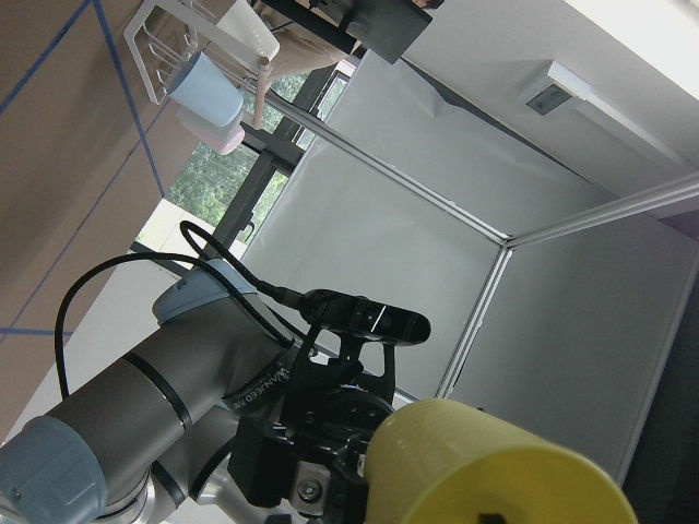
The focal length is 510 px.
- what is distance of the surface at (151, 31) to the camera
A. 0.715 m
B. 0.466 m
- A. 0.715 m
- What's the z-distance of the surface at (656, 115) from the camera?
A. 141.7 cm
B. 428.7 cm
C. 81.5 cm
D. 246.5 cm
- D. 246.5 cm
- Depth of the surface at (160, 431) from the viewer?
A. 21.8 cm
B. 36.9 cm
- B. 36.9 cm
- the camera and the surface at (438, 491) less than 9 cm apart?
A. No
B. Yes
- A. No
